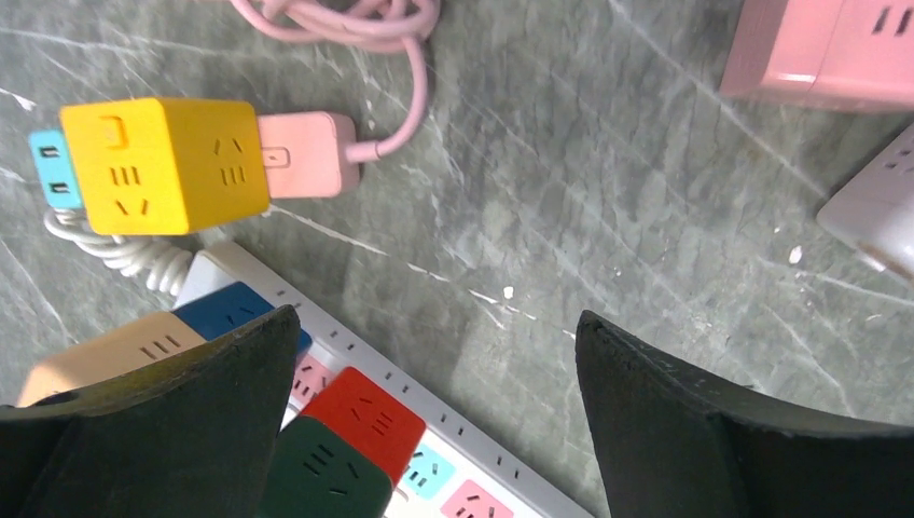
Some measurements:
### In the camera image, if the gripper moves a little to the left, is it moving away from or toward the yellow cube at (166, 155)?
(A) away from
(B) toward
B

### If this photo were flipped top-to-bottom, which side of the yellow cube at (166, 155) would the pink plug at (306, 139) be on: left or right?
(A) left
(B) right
B

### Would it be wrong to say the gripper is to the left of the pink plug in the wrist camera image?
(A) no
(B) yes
B

